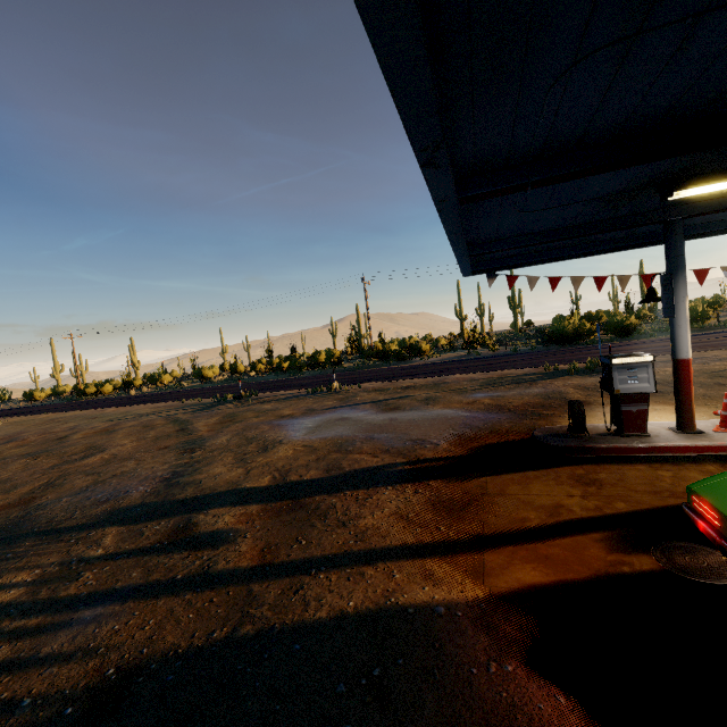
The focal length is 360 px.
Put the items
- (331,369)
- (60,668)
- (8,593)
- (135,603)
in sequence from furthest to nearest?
(331,369) > (8,593) > (135,603) > (60,668)

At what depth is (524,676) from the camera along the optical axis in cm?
271

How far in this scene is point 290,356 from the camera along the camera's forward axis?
61188 millimetres

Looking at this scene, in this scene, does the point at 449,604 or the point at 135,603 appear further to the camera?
the point at 135,603

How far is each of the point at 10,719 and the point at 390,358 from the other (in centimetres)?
2954

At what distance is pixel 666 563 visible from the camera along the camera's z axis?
3.70m

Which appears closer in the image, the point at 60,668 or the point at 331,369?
the point at 60,668

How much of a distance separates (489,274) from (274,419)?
9.30 meters

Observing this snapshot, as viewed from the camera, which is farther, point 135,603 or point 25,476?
point 25,476

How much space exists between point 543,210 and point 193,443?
11600mm

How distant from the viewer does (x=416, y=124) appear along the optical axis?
2.42 metres

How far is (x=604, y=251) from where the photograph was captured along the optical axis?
8.81m

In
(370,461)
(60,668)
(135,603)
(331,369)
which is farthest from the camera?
(331,369)

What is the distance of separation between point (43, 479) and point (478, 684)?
12274 millimetres

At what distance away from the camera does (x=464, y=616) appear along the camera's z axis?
132 inches

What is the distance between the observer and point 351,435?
10.2 metres

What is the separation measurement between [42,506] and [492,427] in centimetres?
1054

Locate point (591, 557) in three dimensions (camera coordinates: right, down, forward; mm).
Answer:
(2466, 2097, 3936)

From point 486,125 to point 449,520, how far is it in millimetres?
4684

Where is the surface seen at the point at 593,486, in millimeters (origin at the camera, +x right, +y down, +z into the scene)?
(3488, 1869, 5512)

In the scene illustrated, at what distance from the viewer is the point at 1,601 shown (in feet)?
14.7

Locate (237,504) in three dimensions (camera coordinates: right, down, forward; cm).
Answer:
(-223, 251, 646)

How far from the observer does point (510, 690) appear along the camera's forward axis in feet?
8.59
